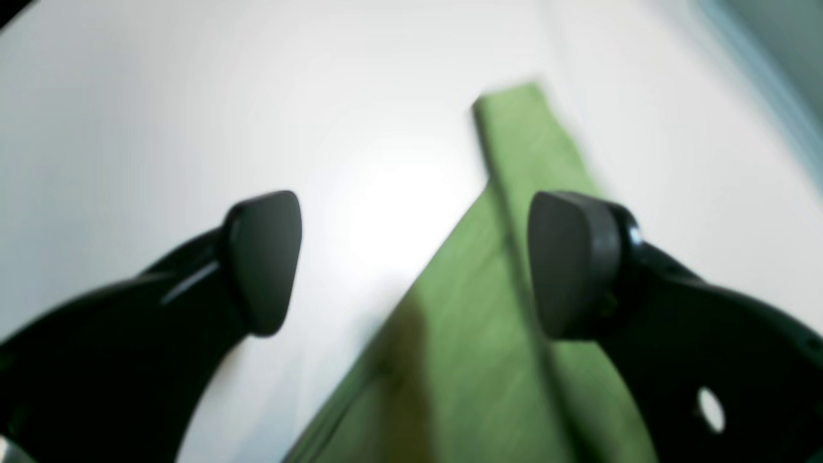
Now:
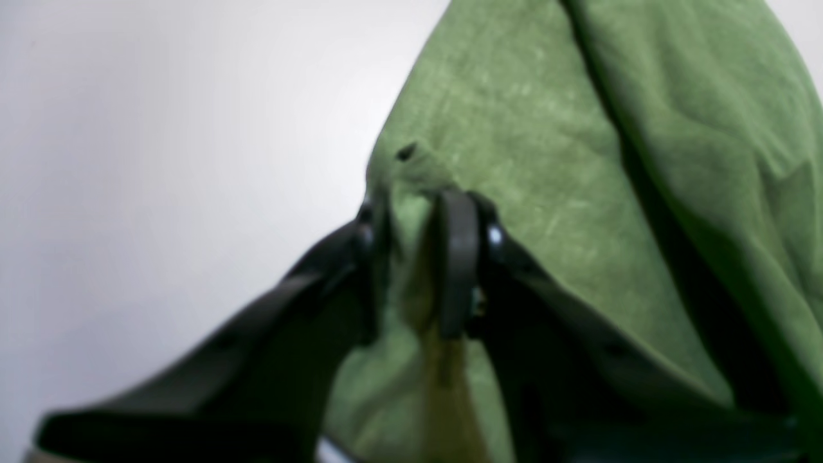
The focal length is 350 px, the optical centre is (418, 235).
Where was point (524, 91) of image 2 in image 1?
[469, 313]
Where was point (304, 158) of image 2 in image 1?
[303, 355]
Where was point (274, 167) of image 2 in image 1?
[280, 361]
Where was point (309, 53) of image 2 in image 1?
[321, 273]
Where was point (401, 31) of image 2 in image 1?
[389, 261]
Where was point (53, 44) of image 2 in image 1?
[133, 248]
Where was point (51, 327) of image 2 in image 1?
out of view
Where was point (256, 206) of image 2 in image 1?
[261, 392]
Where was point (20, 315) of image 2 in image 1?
out of view
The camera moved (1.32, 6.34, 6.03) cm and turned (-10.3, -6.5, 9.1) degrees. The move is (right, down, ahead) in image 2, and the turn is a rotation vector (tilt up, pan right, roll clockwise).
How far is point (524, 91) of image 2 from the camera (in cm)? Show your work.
In image 1: (469, 313)
Lens distortion: small
With the camera's turn undone = (469, 313) rotated by (10.3, 6.5, -9.1) degrees = (516, 238)
Disparity in y = 238 - 91 = 147 px
Pixels from centre = 238 - 235 = 3 px
Depth = (focal length · move down - pixels from centre · move ahead) / disparity = (350 · 6.34 - 3 · 6.03) / 147 = (2219 - 18.09) / 147 = 2200.91 / 147 = 15.0 cm
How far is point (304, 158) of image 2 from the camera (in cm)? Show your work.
In image 1: (303, 355)
Lens distortion: small
With the camera's turn undone = (303, 355) rotated by (10.3, 6.5, -9.1) degrees = (364, 298)
Disparity in y = 298 - 158 = 140 px
Pixels from centre = 298 - 235 = 63 px
Depth = (focal length · move down - pixels from centre · move ahead) / disparity = (350 · 6.34 - 63 · 6.03) / 140 = (2219 - 379.89) / 140 = 1839.11 / 140 = 13.1 cm
